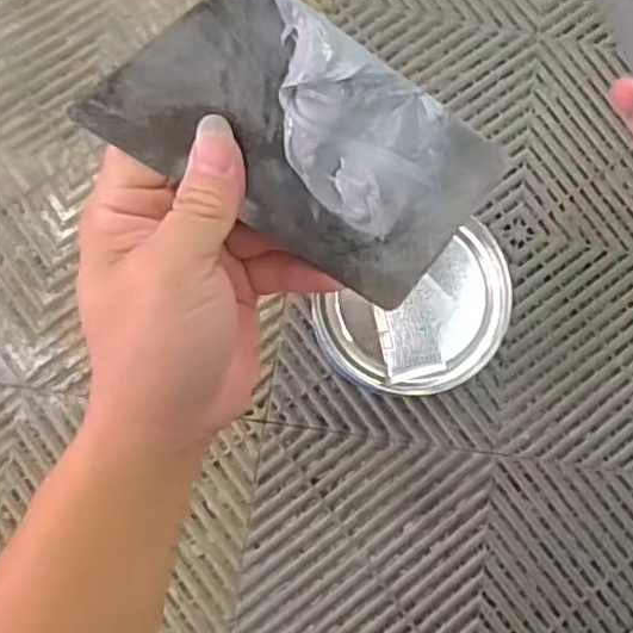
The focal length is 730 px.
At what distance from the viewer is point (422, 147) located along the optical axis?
0.827ft

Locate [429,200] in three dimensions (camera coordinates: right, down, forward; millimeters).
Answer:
(42, -43, 262)

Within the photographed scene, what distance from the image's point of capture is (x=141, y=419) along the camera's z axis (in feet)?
0.812

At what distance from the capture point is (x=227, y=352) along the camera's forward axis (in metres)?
0.256

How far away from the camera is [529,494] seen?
2.072ft

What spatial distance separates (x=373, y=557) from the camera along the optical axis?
0.621 metres

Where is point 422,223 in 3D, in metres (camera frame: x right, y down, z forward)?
(0.040, -0.035, 0.267)

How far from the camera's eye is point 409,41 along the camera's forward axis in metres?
0.696

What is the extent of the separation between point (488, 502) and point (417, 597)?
0.099m

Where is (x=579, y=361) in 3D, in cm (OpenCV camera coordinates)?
(24.4, 4.0, 65.7)

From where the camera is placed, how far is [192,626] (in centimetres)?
61.2

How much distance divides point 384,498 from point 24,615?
420 millimetres

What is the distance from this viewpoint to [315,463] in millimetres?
633

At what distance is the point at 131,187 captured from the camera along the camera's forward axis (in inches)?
9.96
